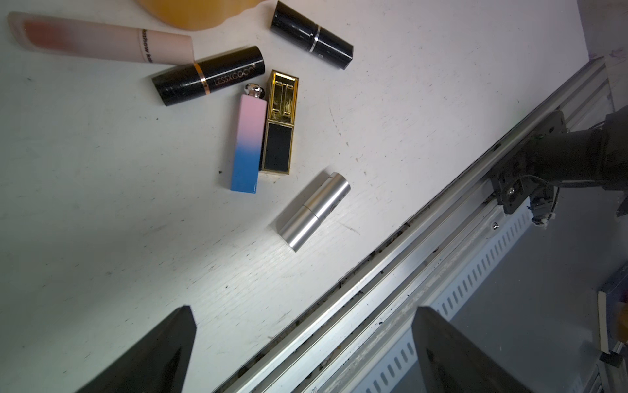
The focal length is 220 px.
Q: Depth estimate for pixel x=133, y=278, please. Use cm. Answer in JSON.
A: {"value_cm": 15.9}
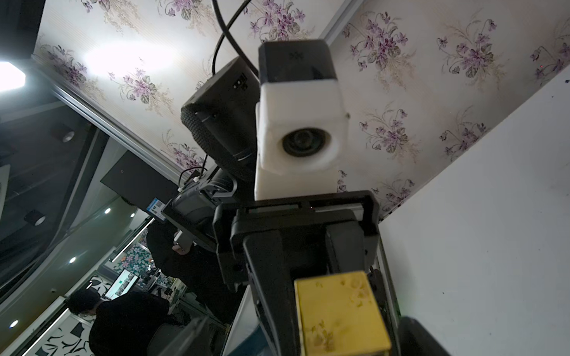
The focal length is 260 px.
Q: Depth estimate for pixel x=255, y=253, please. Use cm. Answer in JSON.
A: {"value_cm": 13.9}
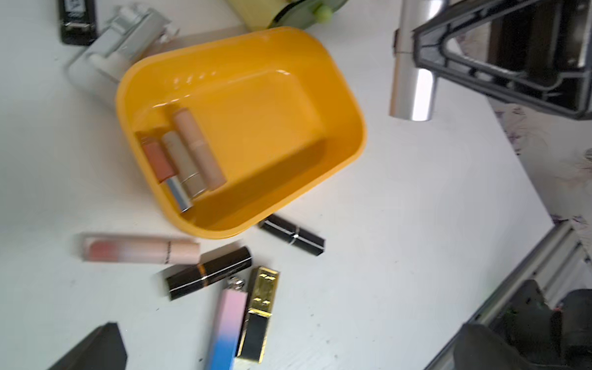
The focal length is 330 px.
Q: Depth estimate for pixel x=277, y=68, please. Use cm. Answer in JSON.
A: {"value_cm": 41.6}
